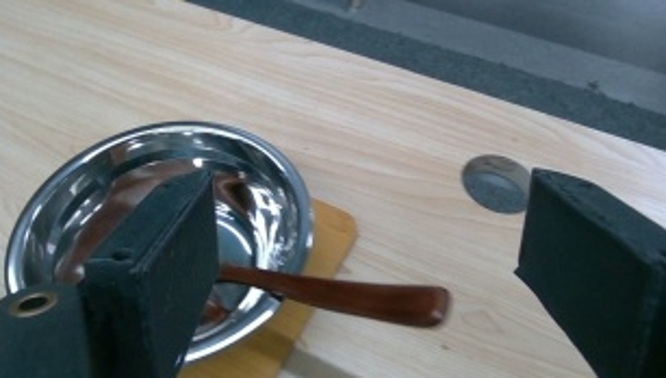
Prompt: Could you check which is nearer to the camera, the small wooden coaster at (248,372) or point (178,66)?
Response: The small wooden coaster at (248,372).

Prompt: Point (430,276) is how far from the camera (inches)?
Response: About 10.4 inches.

Prompt: Tell me the distance from the camera to point (126,5). I need it in inches.
Response: About 16.5 inches.

Prompt: Let me know the depth of point (198,1). I need it in inches.
Response: About 59.7 inches.

Prompt: Find the depth of point (200,144). I need it in inches.
Response: About 10.2 inches.

Prompt: Is the gap between the camera and point (57,309) smaller than 1.6 inches? (yes/no)
Response: No.

Prompt: Checking: how far is point (298,242) from my camera right now (inches)?
Response: About 8.5 inches.

